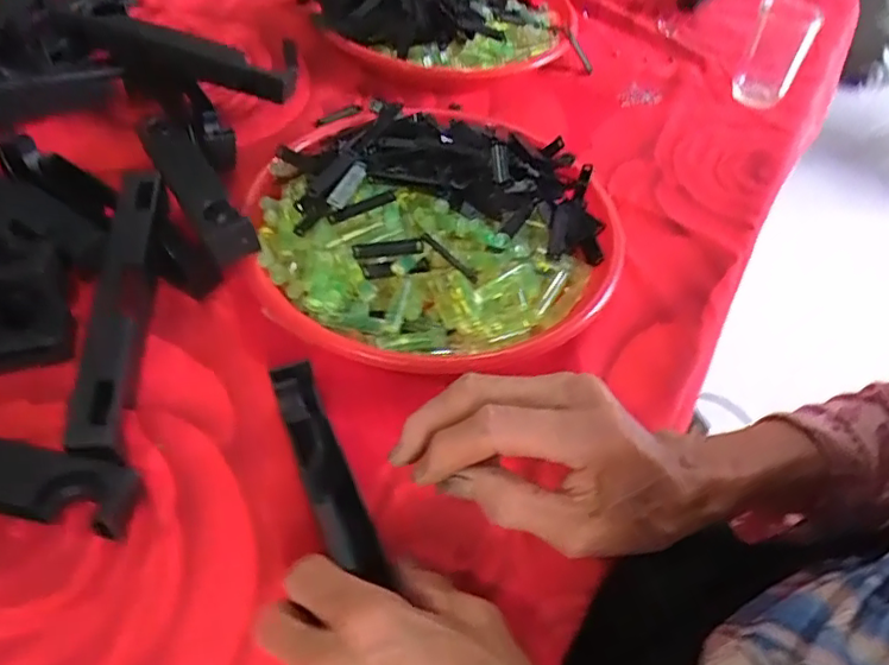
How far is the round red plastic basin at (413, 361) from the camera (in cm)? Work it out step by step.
Opposite edges: (241, 267), (623, 264)
Real size ≈ 25.5 cm
Apparent size = √((623 − 241)² + (267 − 264)²) = 382 px
Focal length ≈ 680 px
Depth = focal length × real size ÷ apparent size = 680 × 25.5 ÷ 382 = 45.4 cm
